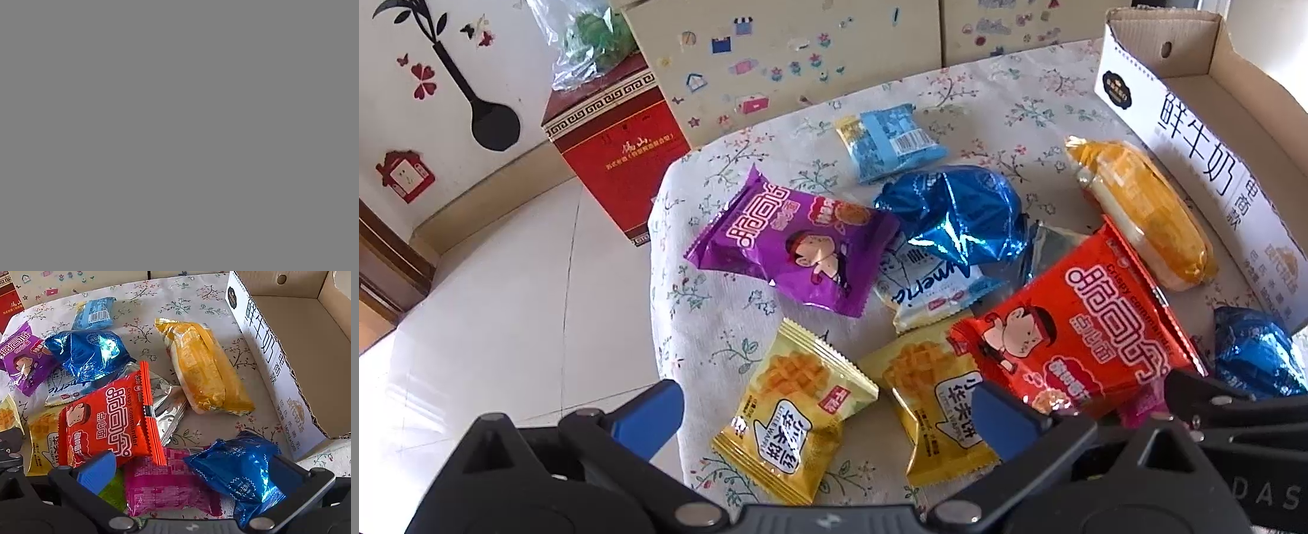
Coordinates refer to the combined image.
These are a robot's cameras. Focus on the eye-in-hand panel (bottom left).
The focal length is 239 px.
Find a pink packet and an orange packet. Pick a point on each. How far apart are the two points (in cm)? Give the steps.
Pink packet: pixel (164, 487), depth ~ 18.6 cm
Orange packet: pixel (206, 369), depth ~ 23.3 cm
Gap across the image ~ 10.8 cm
Depth gap = 23.3 - 18.6 = 4.7 cm
Straight-line distance = sqrt(gap across the image**2 + depth gap**2) = sqrt(10.8**2 + 4.7**2) = 11.8 cm
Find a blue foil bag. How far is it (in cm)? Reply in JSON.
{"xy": [238, 471], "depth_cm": 16.9}
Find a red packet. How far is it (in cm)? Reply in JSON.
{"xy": [110, 420], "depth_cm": 19.0}
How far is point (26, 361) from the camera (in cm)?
23.7
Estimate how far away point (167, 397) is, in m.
0.24
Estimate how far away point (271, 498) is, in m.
0.16
